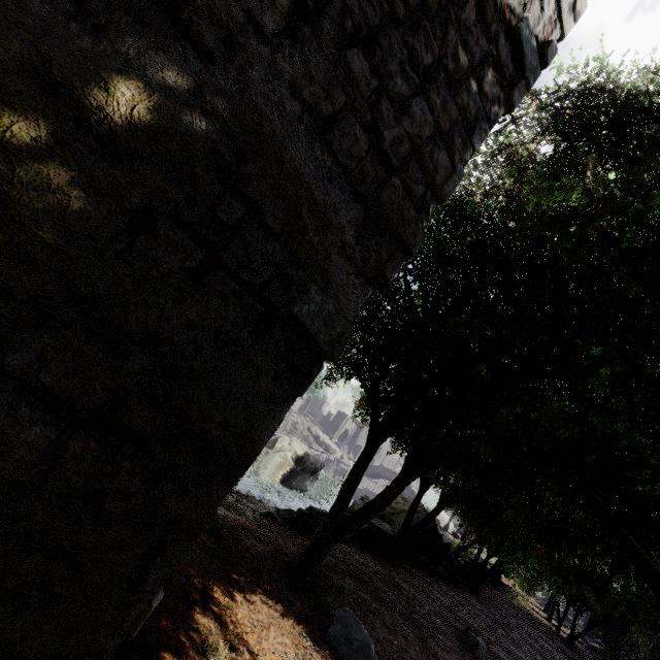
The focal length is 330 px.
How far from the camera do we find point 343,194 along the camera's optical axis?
2.71 metres

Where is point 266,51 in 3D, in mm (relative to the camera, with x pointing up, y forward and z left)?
(1814, 2146, 413)

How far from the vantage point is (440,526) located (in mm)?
56969

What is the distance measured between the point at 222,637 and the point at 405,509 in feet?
71.7

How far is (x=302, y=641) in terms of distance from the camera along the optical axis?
223 inches

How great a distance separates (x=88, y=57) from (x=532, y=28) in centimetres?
472

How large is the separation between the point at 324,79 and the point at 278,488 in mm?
26290

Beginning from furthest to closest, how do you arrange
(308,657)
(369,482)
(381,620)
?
(369,482)
(381,620)
(308,657)

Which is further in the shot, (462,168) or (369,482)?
(369,482)

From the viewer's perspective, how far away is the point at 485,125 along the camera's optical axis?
3.72 meters

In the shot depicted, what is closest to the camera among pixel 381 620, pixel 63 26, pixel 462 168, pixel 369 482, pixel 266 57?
pixel 63 26

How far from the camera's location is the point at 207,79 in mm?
1974

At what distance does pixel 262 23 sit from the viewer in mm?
2111

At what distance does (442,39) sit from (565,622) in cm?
5214

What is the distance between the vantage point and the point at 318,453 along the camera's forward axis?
52625 millimetres

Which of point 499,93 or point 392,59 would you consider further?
point 499,93

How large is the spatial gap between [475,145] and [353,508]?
2375cm

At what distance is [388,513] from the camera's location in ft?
79.6

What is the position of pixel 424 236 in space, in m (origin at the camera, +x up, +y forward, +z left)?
(0.95, 3.36, -0.96)

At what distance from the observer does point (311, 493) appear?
2991 cm

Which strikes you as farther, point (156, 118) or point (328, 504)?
point (328, 504)

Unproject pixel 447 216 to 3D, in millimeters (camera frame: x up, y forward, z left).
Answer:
(3302, 9562, -3392)

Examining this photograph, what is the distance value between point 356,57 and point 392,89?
43 centimetres
